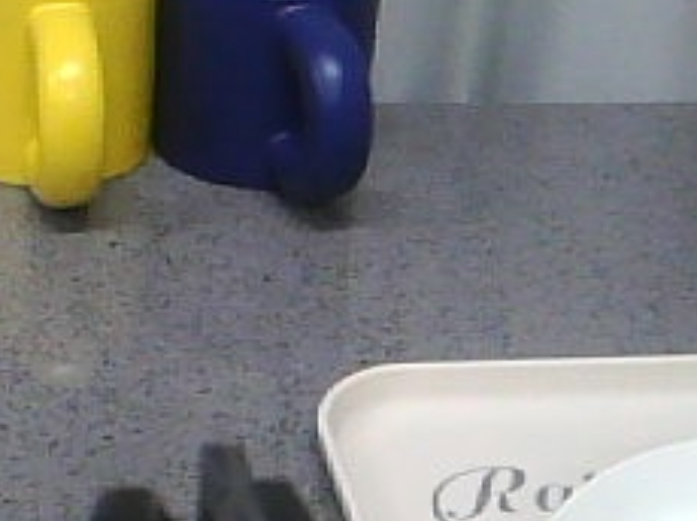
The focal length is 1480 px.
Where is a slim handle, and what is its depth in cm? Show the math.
Pixel: (319, 159)
Opposite edges: (321, 10), (321, 201)
Apparent size = 201 - 10 = 191 px
Actual size ~ 7.1 cm
Depth = focal length * actual size / apparent size = 1480 * 7.1 / 191 = 55.0 cm
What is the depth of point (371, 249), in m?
0.548
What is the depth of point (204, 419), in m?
0.444
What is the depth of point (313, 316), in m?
0.503
